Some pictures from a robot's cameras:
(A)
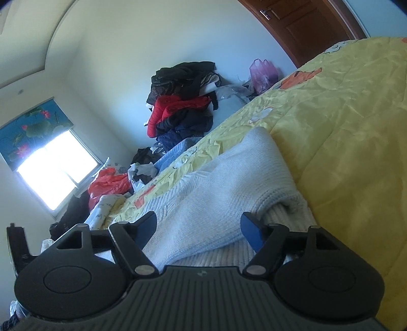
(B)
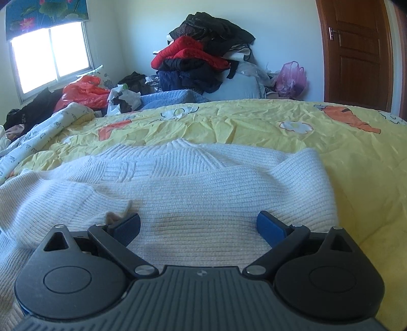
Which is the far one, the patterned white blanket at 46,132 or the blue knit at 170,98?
blue knit
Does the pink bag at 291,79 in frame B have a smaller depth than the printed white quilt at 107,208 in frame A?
no
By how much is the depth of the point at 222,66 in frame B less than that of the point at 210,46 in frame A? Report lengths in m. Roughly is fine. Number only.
0.4
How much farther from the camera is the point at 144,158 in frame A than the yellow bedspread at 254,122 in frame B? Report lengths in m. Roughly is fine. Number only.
2.3
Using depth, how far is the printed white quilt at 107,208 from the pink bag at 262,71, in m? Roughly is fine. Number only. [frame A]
1.7
